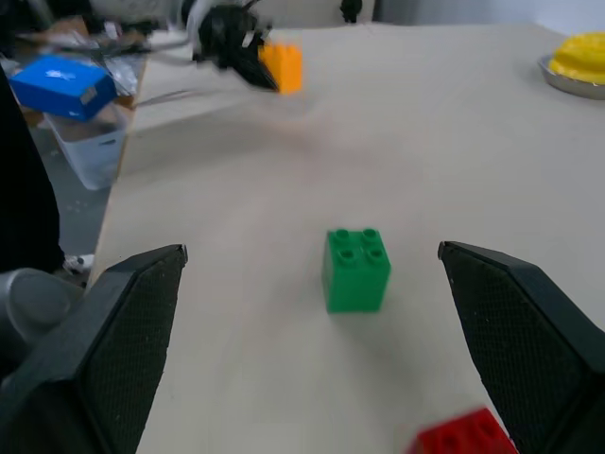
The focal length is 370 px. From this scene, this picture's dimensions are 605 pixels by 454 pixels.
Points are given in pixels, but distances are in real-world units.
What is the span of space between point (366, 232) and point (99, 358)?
0.575 ft

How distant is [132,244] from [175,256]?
0.198 m

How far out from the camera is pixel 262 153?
14.43 inches

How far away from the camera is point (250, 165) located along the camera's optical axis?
35.1cm

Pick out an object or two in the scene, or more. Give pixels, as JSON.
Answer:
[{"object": "blue box", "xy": [59, 82]}]

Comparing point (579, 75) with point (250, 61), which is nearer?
point (250, 61)

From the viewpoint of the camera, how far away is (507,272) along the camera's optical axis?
0.075 metres

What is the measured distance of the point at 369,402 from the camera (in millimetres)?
182

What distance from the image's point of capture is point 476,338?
8.5 cm

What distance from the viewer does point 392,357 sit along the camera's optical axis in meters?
0.201

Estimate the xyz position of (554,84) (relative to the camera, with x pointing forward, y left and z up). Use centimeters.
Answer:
(50.7, -35.4, 19.0)

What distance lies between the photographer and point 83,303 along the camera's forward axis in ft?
0.218

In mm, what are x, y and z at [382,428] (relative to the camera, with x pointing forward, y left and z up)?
(172, -40, -96)

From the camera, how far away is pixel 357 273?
0.198 metres

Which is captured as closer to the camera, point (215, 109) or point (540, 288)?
point (540, 288)

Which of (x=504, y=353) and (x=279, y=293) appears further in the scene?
(x=279, y=293)

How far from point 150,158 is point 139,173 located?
0.091ft

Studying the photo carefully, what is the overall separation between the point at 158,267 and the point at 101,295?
1.7 centimetres
